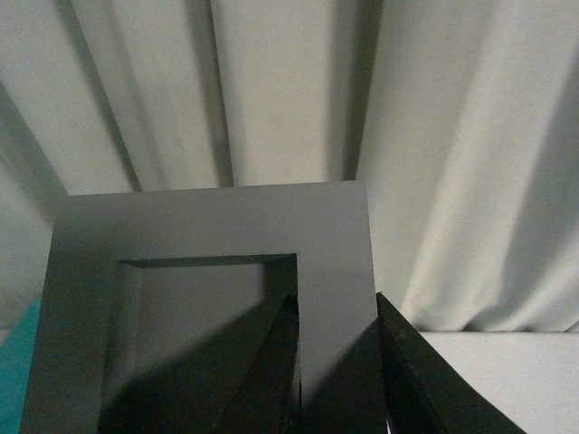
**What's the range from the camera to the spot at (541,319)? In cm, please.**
46.3

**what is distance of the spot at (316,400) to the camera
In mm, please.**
82

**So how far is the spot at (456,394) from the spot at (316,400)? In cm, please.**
3.2

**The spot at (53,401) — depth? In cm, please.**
8.9

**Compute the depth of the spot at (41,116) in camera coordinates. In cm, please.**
26.6

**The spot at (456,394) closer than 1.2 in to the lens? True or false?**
False.

